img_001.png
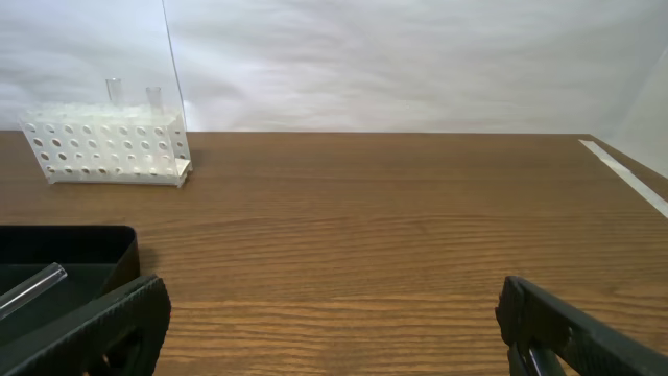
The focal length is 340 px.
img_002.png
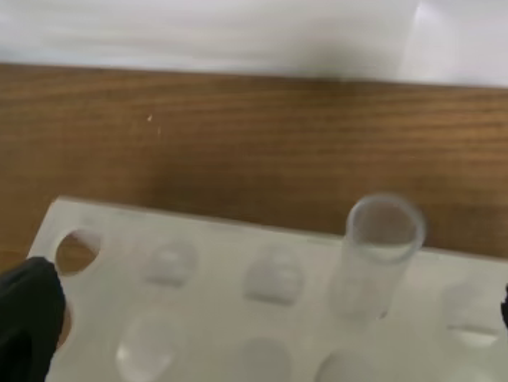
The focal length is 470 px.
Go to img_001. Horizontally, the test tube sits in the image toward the left.
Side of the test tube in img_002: right.
